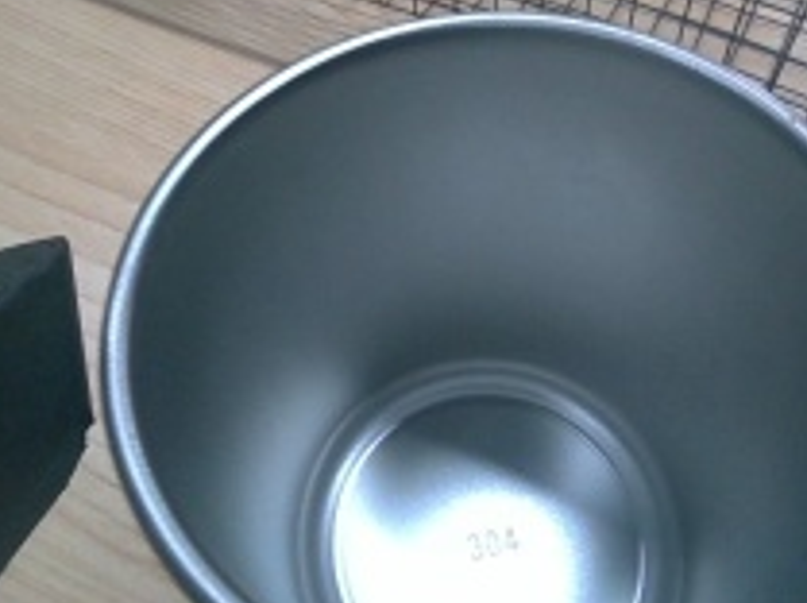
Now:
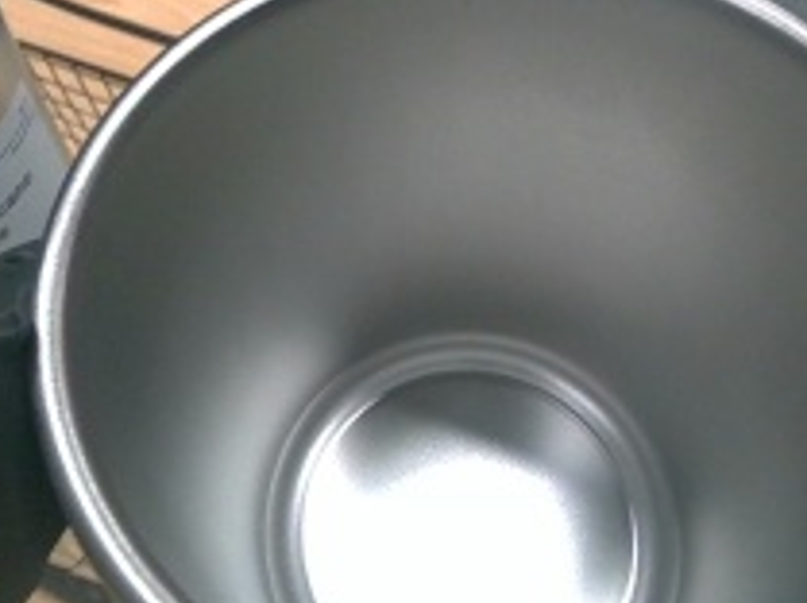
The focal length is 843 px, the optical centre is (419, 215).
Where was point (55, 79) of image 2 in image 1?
out of view
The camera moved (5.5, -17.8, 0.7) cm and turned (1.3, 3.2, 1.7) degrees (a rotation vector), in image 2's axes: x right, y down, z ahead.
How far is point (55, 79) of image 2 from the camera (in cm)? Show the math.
Match in image 1: out of view, so can't triangulate
Estimated depth ~ 40.1 cm
